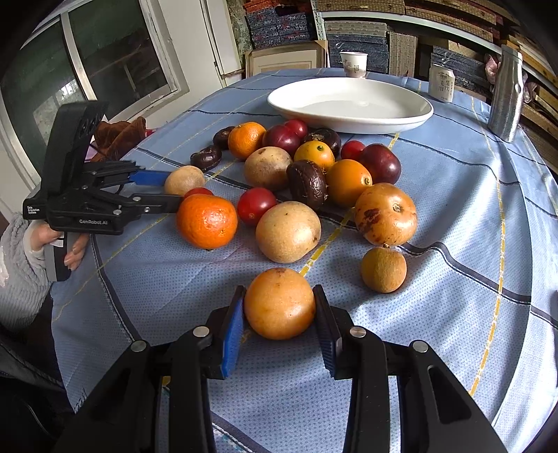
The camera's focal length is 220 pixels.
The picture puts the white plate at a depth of 30.4 centimeters.
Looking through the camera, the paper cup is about 37.0 centimeters away.
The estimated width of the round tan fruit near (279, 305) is 3.7 centimeters.
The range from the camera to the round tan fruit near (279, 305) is 9.8 centimeters.
